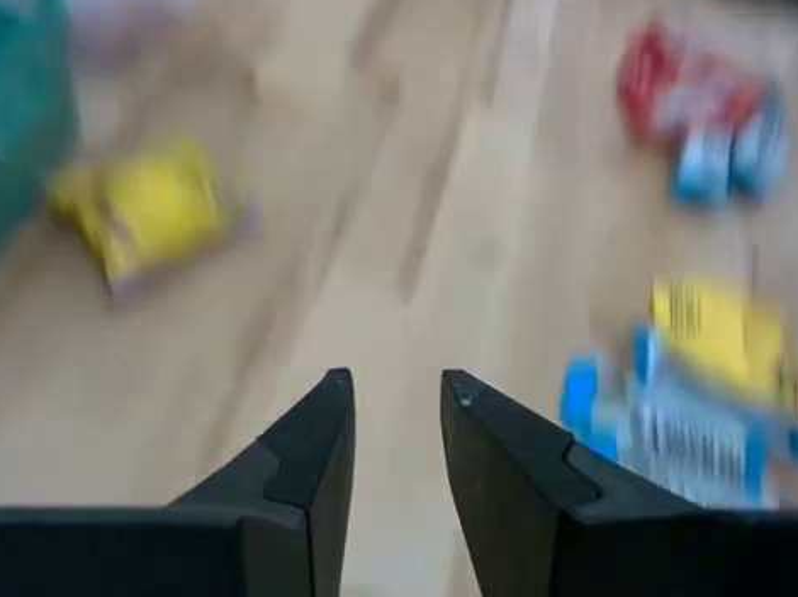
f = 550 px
**Question:** hand lined up w/ the yellow candy packet at pixel (146, 207) to within 4 cm?
**Answer:** no

**Question:** Determine if the end effector, advanced 11 cm along its pointing direction, would still be short of the yellow candy packet at pixel (146, 207).
**Answer:** yes

